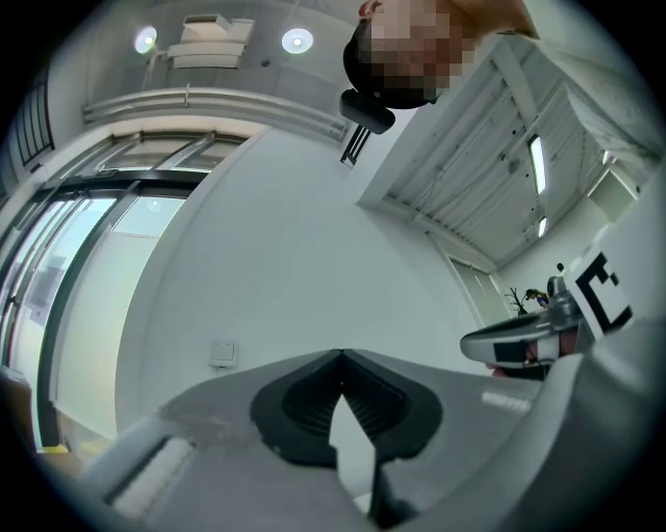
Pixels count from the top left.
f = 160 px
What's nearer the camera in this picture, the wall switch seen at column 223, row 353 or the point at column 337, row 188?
The wall switch seen at column 223, row 353

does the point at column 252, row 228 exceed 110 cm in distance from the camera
No

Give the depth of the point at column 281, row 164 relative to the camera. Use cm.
127.0 cm

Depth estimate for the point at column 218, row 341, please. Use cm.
38.7 cm

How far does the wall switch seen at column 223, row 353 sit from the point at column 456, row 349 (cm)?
124.9 cm

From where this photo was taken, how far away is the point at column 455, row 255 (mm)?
2253 mm

